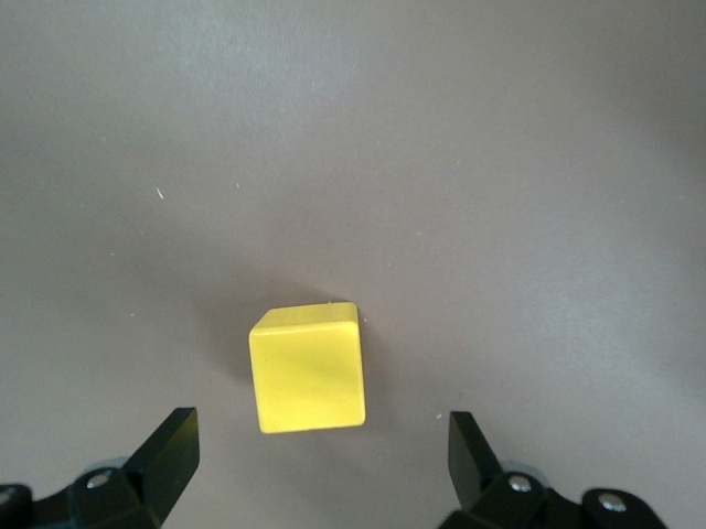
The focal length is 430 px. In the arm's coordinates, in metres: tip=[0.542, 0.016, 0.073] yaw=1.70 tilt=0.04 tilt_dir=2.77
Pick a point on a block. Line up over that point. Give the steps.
Block: at (308, 366)
Where the gripper would land: (329, 402)
Gap right in the picture ≈ -0.009 m
Gap up in the picture ≈ 0.016 m
Picture right, in the arm's axes = (cos(yaw), sin(yaw)) = (cos(1.70), sin(1.70)) = (-0.129, 0.992)
Picture up, in the arm's axes = (-sin(yaw), cos(yaw)) = (-0.992, -0.129)
Move = gap right * picture right + gap up * picture up = -0.009 * (-0.129, 0.992) + 0.016 * (-0.992, -0.129) = (-0.015, -0.011) m
New position = tip + move = (0.542, 0.016) + (-0.015, -0.011) = (0.527, 0.005) m
Length of the move = sqrt((-0.015)^2 + (-0.011)^2) = 0.019 m
Lined up before moving (within 0.02 m)? 0.019 < 0.02, so yes
